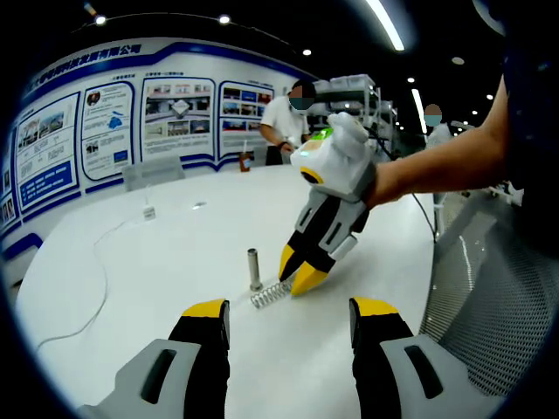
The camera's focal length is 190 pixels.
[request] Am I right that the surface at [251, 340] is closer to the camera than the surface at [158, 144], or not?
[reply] Yes
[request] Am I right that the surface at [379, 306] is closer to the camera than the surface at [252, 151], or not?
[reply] Yes
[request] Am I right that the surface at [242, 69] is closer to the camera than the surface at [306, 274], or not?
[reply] No
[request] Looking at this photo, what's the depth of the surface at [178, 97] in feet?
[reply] 5.2
